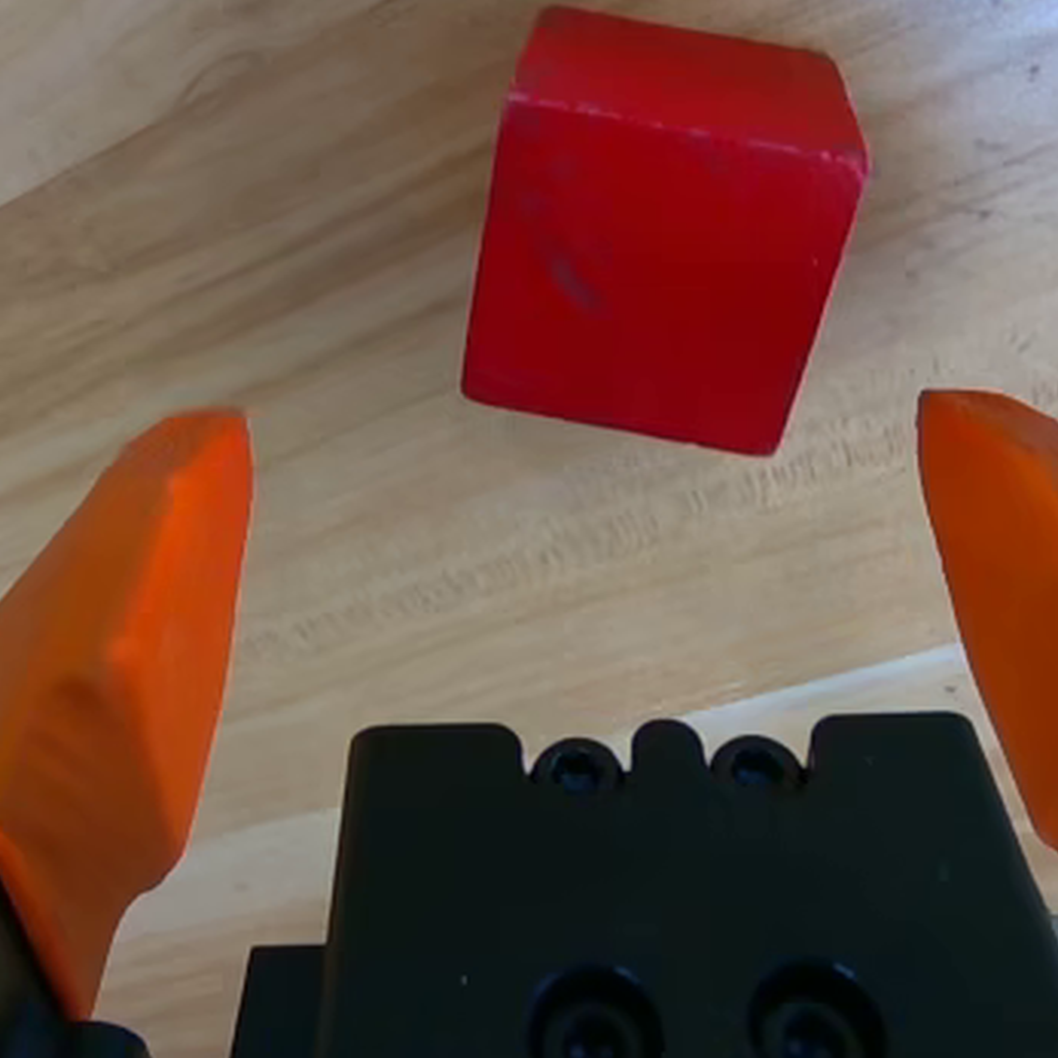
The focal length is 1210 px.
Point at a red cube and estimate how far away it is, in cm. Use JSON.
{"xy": [666, 233], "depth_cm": 13.3}
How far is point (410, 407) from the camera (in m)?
0.199
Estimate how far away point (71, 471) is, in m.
0.216
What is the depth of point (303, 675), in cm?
23.5
